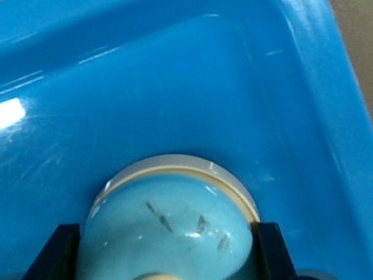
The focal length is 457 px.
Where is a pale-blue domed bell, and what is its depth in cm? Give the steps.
Position in the image: (167, 242)
Edges: (78, 255), (255, 255)
Size in pixels = 255 − 78 = 177 px
Physical size ≈ 5.3 cm
Depth = focal length × physical size / size in pixels = 457 × 5.3 / 177 = 13.7 cm
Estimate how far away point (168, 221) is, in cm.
13.0
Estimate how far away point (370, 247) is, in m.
0.140
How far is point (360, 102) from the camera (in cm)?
13.6
